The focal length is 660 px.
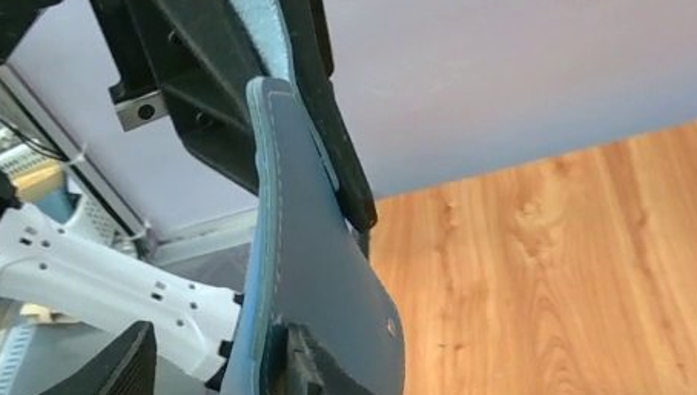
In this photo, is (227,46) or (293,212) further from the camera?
(227,46)

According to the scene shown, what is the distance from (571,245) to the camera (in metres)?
0.64

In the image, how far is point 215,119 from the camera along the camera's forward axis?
0.711ft

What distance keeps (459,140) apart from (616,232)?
0.20 meters

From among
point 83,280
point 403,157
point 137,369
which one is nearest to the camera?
point 137,369

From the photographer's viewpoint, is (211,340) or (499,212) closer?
(211,340)

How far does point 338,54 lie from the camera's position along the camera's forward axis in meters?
0.69

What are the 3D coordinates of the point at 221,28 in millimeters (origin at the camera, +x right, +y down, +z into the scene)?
(-34, -45, 176)

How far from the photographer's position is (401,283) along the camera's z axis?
26.73 inches

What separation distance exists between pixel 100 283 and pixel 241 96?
0.34 m

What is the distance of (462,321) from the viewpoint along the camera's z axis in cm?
62.2

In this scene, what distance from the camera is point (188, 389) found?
0.67m

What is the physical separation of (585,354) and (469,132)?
0.28 metres

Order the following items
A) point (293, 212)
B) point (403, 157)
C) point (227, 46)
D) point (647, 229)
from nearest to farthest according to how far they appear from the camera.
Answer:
point (293, 212) < point (227, 46) < point (647, 229) < point (403, 157)

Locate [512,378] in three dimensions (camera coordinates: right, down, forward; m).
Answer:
(0.133, 0.151, 0.563)

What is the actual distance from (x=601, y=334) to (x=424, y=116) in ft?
0.96

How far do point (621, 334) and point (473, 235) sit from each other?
176mm

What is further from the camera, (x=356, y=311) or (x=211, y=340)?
(x=211, y=340)

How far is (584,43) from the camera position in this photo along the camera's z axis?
680mm

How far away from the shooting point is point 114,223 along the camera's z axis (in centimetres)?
84.2

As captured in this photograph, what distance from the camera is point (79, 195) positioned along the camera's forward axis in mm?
821

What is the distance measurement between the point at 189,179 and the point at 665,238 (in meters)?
0.52

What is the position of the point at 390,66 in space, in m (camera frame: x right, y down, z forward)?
(0.040, -0.133, 0.706)
